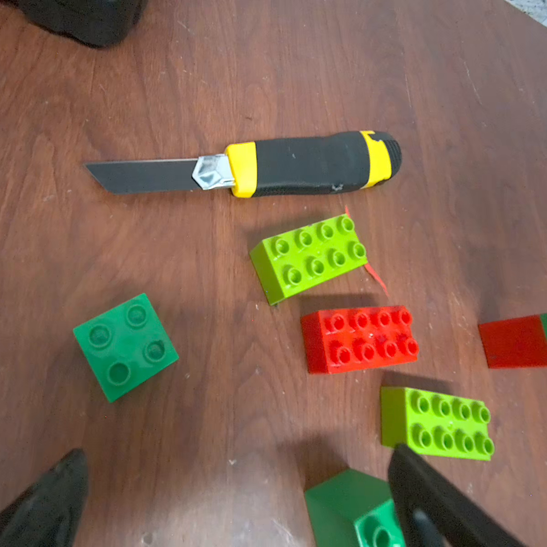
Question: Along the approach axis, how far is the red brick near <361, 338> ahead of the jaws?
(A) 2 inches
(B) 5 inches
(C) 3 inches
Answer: (C)

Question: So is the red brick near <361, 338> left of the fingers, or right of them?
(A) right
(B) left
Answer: (A)

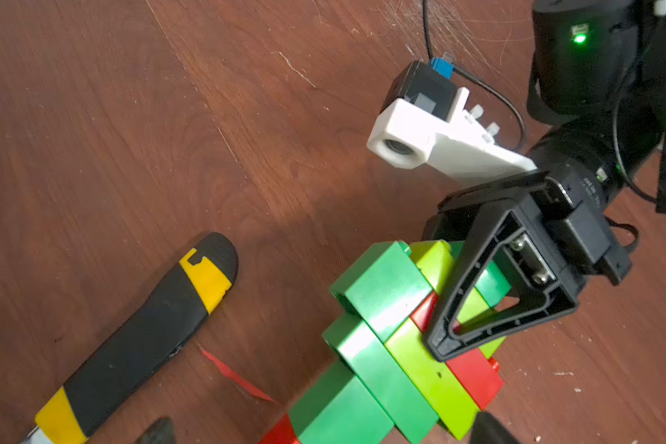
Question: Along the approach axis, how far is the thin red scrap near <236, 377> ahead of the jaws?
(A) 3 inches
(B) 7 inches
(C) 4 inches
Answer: (C)

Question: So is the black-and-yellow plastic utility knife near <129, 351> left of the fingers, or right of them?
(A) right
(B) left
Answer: (B)

